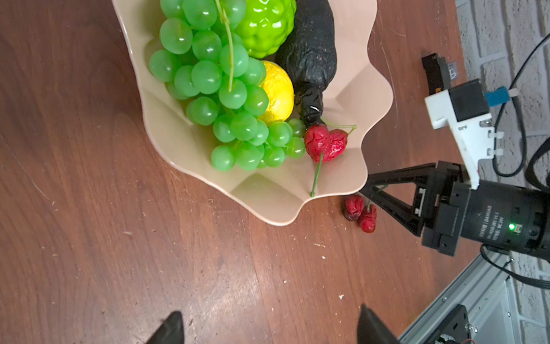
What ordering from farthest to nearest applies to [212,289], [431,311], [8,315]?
[431,311], [212,289], [8,315]

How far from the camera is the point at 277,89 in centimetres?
22.3

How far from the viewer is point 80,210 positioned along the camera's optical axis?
0.639 ft

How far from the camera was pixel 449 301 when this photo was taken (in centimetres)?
46.9

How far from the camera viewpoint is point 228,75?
17.0 cm

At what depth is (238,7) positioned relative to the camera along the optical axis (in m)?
0.161

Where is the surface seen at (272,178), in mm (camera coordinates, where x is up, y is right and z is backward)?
(-5, -2, -244)

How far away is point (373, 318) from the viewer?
8.6cm

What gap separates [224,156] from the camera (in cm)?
19.8

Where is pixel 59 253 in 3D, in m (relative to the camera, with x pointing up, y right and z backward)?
(-0.053, -0.150, -0.188)

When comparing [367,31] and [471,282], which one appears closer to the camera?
[367,31]

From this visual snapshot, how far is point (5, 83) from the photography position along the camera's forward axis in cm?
17.4

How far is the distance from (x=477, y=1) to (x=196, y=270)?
68.5 centimetres

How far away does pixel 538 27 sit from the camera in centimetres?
47.9

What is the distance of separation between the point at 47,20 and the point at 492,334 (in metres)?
0.820

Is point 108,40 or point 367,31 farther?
point 367,31

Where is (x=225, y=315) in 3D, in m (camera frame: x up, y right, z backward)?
(-0.124, -0.046, -0.253)

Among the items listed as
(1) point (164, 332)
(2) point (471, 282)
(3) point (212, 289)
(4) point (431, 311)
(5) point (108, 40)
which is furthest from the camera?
(2) point (471, 282)

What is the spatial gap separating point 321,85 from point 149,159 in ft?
0.543

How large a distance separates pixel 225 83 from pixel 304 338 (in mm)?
268

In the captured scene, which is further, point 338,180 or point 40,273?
point 338,180

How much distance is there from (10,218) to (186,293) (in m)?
0.133

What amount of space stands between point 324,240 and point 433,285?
0.849ft
